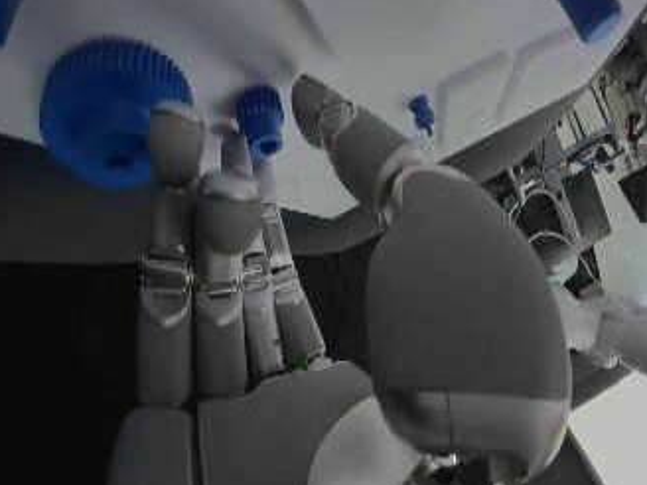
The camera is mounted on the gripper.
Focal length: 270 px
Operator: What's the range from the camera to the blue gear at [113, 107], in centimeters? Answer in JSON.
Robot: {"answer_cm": 6.6}
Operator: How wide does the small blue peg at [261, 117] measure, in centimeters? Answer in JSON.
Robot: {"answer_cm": 1.8}
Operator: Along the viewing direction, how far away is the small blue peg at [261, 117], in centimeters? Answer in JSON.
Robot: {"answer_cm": 10.5}
